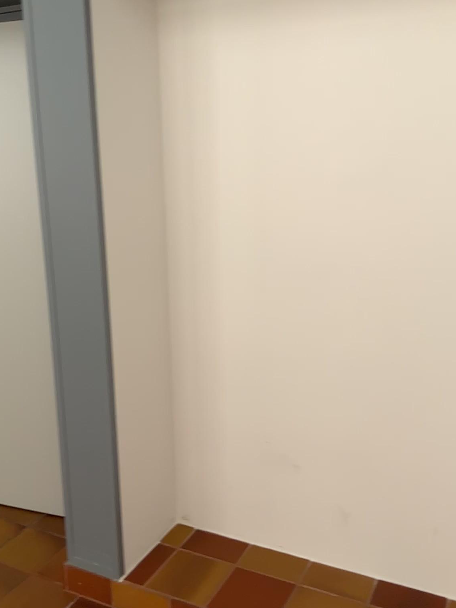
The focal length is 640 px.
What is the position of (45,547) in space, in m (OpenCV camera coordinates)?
(-0.77, 1.02, 2.65)

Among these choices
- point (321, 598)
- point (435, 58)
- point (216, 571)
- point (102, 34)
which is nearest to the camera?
point (435, 58)

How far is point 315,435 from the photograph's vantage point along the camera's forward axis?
227cm

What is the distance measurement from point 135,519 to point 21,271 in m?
1.11

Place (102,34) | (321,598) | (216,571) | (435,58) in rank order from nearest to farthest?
(435,58) < (102,34) < (321,598) < (216,571)

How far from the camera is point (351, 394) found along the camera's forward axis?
85.5 inches

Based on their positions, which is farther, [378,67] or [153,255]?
[153,255]

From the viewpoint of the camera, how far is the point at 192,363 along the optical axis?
2.42m

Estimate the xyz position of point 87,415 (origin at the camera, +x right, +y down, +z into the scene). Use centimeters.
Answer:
(-49, 38, 220)

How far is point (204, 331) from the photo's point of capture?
2.37 m

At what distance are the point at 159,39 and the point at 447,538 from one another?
1.96 metres

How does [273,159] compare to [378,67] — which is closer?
[378,67]

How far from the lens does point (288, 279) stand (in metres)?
2.19

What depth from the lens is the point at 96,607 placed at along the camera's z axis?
2.28 meters

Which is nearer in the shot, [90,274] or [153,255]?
[90,274]

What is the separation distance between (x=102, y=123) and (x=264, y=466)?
4.42ft

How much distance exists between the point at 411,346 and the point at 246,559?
40.9 inches

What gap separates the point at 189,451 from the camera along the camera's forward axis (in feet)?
8.25

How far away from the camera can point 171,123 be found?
2250 millimetres

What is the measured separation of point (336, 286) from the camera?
2114mm

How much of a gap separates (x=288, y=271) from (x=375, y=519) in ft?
3.05

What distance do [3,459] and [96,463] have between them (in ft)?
2.96

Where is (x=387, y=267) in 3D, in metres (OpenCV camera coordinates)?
(0.51, -0.11, 2.03)
